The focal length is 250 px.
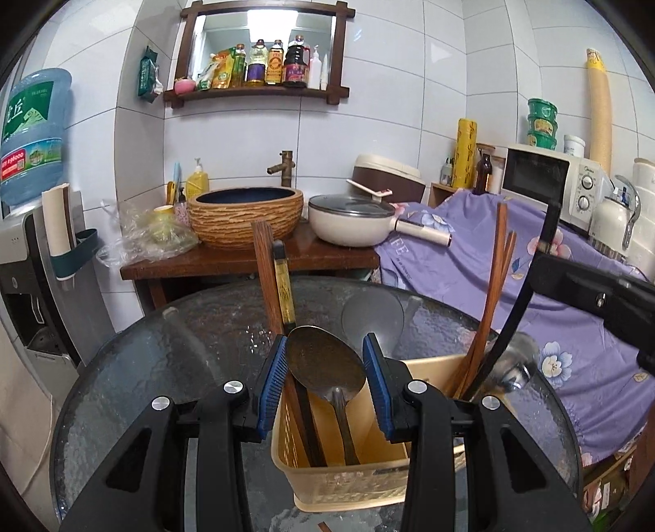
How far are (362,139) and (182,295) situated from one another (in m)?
0.97

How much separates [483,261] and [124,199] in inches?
45.24

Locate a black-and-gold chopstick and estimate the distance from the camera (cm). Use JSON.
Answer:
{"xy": [282, 287], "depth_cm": 12.5}

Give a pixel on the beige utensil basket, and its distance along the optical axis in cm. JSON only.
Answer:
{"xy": [348, 486], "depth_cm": 10.3}

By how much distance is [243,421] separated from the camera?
0.206 feet

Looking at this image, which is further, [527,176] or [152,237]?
[527,176]

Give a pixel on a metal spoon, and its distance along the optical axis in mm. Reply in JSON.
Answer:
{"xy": [326, 363], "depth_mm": 119}

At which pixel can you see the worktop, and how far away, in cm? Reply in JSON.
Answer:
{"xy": [172, 368], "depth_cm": 30.6}

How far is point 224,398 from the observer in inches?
2.67

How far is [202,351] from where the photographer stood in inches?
13.73

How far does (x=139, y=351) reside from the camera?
31.7cm

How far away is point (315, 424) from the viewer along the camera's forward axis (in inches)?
5.81

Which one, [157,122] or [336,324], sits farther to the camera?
[157,122]

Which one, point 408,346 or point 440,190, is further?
point 440,190

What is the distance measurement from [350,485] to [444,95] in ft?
4.90

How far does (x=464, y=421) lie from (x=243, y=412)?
6.8cm

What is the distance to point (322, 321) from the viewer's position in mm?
448

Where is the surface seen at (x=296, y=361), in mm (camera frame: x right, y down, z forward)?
(-16, 45, 125)

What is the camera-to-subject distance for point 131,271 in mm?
578

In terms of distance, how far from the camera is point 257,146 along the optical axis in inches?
36.45

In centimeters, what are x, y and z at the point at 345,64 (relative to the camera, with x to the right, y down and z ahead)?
(8.3, -94.1, 82.2)
